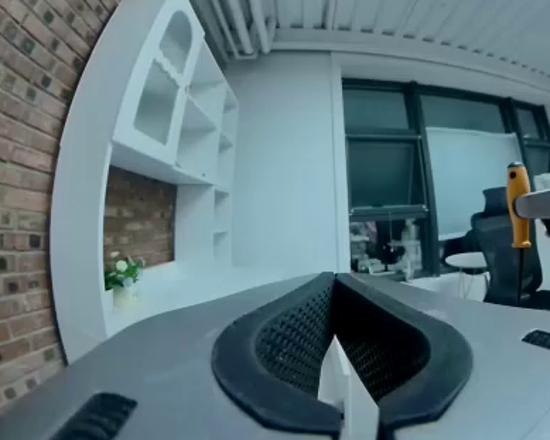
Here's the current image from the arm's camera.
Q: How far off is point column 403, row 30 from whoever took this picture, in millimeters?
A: 1350 mm
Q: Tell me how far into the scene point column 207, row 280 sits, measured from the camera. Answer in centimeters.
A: 116.8 cm
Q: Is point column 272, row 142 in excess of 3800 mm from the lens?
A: Nope
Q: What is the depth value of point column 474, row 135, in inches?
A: 67.3 in
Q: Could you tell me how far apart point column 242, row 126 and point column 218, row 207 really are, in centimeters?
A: 76.9 cm
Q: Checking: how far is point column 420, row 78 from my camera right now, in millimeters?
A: 1734 mm
